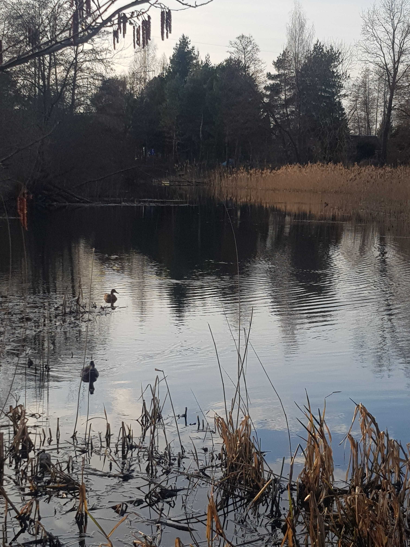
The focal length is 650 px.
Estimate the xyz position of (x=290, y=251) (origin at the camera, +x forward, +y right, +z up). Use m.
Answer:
(12.37, 1.62, 0.41)

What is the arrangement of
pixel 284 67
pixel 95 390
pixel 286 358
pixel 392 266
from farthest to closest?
pixel 284 67
pixel 392 266
pixel 286 358
pixel 95 390

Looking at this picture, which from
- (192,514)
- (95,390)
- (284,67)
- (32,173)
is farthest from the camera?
(284,67)

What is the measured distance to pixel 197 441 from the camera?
3799mm

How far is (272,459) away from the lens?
142 inches

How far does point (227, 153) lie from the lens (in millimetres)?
51594

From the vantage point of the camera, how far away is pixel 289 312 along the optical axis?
24.0 ft

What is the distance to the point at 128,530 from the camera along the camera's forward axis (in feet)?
9.37

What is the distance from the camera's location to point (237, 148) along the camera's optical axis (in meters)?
50.8

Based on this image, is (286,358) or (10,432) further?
(286,358)

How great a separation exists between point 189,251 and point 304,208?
10334mm

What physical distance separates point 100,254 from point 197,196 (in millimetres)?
17287

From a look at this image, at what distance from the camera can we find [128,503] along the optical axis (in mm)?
3064

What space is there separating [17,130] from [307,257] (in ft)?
25.9

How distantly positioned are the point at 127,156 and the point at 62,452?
26885 mm

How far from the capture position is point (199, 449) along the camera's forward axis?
3.68 m

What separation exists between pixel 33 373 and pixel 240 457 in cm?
221

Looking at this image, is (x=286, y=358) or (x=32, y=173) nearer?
(x=286, y=358)

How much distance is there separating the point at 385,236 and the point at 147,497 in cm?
1243

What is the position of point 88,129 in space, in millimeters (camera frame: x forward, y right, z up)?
(25938, -4610, 5701)

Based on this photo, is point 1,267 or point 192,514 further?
point 1,267

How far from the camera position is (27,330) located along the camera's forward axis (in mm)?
6289

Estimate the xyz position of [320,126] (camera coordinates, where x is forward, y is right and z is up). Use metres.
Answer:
(45.94, 8.09, 10.34)
